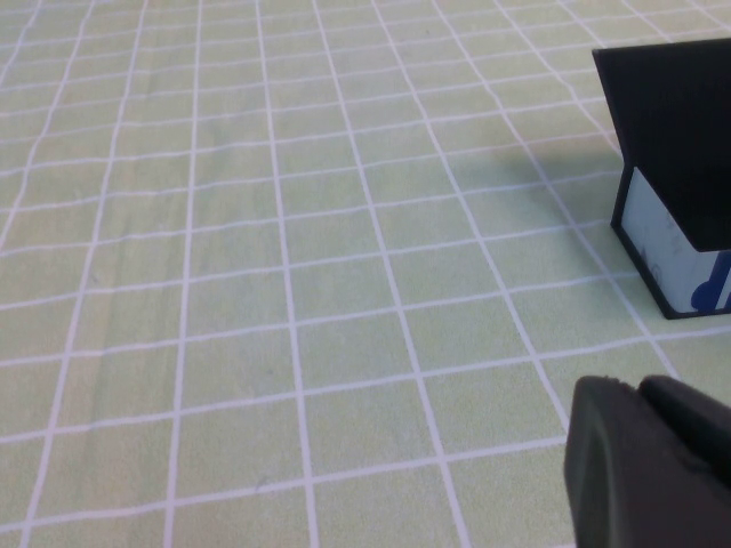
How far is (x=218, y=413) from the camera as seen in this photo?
0.891ft

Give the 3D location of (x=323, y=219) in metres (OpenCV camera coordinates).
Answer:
(-0.019, -0.033, 0.358)

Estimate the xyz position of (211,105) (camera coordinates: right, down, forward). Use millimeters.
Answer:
(-97, -116, 450)

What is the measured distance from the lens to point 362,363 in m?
0.286

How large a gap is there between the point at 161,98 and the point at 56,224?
134mm

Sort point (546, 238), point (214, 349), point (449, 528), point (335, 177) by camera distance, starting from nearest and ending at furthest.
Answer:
point (449, 528), point (214, 349), point (546, 238), point (335, 177)

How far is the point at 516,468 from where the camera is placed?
0.811 ft

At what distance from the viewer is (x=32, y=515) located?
0.798 feet

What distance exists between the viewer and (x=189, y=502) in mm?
244

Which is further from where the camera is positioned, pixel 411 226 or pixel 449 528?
pixel 411 226

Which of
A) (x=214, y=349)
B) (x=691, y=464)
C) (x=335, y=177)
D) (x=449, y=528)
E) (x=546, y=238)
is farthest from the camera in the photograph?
(x=335, y=177)

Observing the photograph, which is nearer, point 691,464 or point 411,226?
point 691,464

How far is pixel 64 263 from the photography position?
342 mm

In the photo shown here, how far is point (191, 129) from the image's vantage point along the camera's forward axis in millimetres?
430

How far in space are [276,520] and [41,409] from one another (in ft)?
0.363

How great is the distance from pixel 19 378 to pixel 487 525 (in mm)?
197

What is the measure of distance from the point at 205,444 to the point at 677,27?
0.452m

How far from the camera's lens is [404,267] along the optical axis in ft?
1.077

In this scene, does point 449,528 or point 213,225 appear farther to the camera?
point 213,225

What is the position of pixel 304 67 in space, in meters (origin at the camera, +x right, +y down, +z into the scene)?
(-0.040, -0.151, 0.484)

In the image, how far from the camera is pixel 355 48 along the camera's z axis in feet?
1.650

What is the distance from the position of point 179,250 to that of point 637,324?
21.6 centimetres

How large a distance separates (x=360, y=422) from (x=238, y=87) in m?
0.287
